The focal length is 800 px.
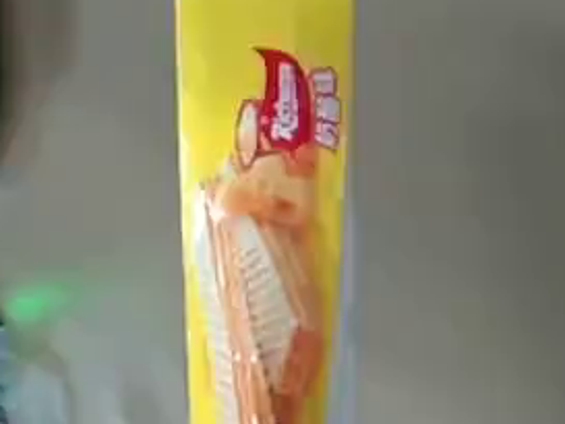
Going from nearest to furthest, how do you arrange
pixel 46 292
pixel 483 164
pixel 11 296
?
pixel 483 164 → pixel 46 292 → pixel 11 296

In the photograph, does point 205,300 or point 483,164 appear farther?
point 483,164

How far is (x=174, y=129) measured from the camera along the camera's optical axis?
0.680 metres

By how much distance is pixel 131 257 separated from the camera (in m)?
0.769

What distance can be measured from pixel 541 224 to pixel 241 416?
1.221 feet

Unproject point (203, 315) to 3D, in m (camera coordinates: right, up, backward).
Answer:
(-0.012, -0.016, -0.121)

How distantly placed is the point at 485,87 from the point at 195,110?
37.4 cm

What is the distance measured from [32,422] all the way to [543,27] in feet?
2.720

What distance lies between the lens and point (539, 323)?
18.48 inches

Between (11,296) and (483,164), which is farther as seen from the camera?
(11,296)

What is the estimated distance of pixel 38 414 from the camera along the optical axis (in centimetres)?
100.0

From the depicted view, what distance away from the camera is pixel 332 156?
119mm

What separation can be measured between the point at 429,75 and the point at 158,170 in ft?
0.977

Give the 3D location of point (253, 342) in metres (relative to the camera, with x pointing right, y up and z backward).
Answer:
(-0.004, -0.019, -0.119)

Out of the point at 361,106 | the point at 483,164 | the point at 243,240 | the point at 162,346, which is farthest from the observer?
the point at 162,346

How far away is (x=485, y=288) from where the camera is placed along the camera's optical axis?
491 millimetres

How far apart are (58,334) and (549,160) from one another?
638 millimetres

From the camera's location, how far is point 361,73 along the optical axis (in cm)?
52.9

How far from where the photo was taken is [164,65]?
674 millimetres

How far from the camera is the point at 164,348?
2.496ft

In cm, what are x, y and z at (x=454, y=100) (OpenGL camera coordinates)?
(10.3, 6.7, -48.2)

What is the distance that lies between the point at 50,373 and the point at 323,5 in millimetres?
903
